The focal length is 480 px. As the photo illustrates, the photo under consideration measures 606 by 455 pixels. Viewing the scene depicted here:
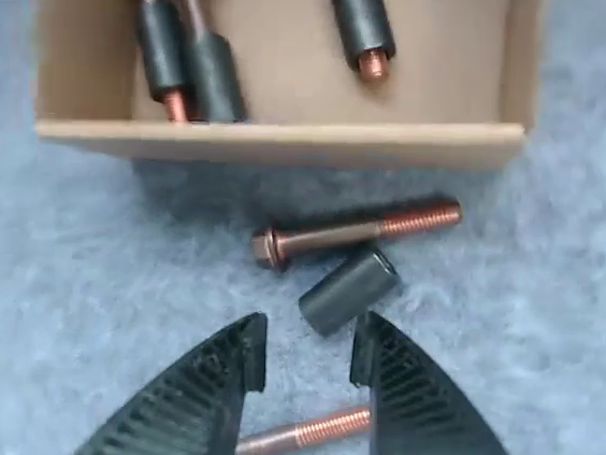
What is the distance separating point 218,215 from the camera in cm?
19.7

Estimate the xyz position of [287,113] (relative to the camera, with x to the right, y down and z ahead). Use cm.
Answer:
(-0.6, -4.4, 18.9)

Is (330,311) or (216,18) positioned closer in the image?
(330,311)

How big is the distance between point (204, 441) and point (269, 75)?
0.145m

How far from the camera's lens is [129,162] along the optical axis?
0.685 feet

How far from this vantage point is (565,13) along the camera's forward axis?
16.7 centimetres

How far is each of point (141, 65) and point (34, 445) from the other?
17.5cm

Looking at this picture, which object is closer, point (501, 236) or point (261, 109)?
point (501, 236)

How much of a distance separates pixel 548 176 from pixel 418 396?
10.6cm

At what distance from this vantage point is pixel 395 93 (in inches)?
7.03

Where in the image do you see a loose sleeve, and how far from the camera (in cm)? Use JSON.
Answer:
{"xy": [347, 290], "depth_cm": 16.7}

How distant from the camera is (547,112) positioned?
0.166 meters

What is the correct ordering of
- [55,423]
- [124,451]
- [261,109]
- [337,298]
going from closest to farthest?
1. [124,451]
2. [337,298]
3. [261,109]
4. [55,423]

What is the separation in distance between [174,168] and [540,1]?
0.142 meters

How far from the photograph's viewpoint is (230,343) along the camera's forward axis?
0.107 meters

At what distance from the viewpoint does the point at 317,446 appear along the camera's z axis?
7.22 inches

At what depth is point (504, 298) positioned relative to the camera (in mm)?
167

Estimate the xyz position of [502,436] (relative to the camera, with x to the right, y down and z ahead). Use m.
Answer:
(0.069, 0.072, 0.166)
